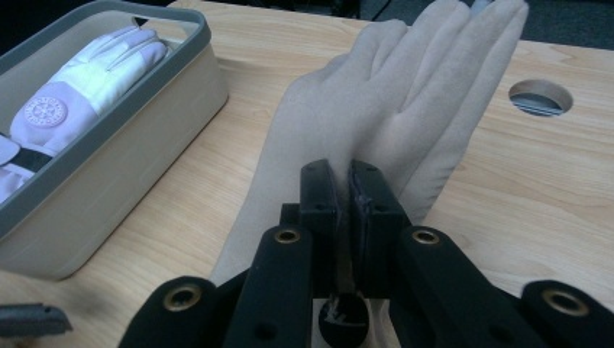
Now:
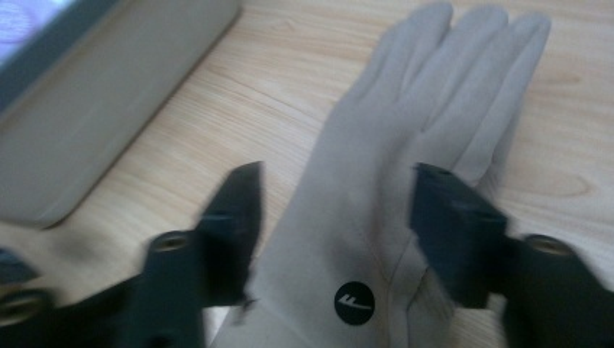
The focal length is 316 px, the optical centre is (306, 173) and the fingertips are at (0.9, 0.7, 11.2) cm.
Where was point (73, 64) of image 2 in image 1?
[103, 151]
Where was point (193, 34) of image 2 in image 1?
[192, 119]
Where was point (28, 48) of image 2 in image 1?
[74, 144]
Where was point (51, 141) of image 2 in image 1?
[79, 208]
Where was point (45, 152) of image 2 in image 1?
[74, 217]
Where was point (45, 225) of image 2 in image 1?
[62, 277]
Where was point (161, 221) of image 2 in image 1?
[165, 271]
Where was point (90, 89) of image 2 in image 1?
[113, 167]
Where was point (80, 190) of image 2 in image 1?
[93, 246]
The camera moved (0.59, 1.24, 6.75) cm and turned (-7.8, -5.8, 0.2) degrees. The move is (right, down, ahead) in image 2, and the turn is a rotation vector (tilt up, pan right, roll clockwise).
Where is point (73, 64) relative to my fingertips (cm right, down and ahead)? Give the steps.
Same point in image 1: (103, 151)
Lens distortion: small
Corrected for the turn = (103, 151) rotated by (7.8, 5.8, -0.2) degrees = (142, 110)
Parallax in x = 142 - 73 = 69 px
Pixels from centre = 142 - 306 = -164 px
Depth = (focal length * move right - pixels from centre * move ahead) / parallax = (316 * 0.59 - (-164) * 6.75) / 69 = (186.44 - (-1107)) / 69 = 1293.44 / 69 = 18.7 cm
Right of the camera: about -14.0 cm
Down from the camera: about -6.6 cm
Offset = (right, down, depth) - fingertips = (-14.0, -6.6, 18.7) - (0.9, 0.7, 11.2) = (-14.9, -7.3, 7.5) cm
Between the fingers? no
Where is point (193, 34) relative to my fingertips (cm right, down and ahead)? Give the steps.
Same point in image 1: (192, 119)
Lens distortion: small
Corrected for the turn = (192, 119) rotated by (7.8, 5.8, -0.2) degrees = (224, 76)
Parallax in y = 76 - 34 = 42 px
Pixels from centre = 76 - 173 = -97 px
Depth = (focal length * move down - pixels from centre * move ahead) / parallax = (316 * 1.24 - (-97) * 6.75) / 42 = (391.84 - (-654.75)) / 42 = 1046.59 / 42 = 24.9 cm
Right of the camera = (x - centre x) * depth / focal length = (193 - 306) * 24.9 / 316 = -8.9 cm
Down from the camera = (y - centre y) * depth / focal length = (34 - 173) * 24.9 / 316 = -11.0 cm
Offset = (right, down, depth) - fingertips = (-8.9, -11.0, 24.9) - (0.9, 0.7, 11.2) = (-9.8, -11.7, 13.7) cm
Between the fingers? no
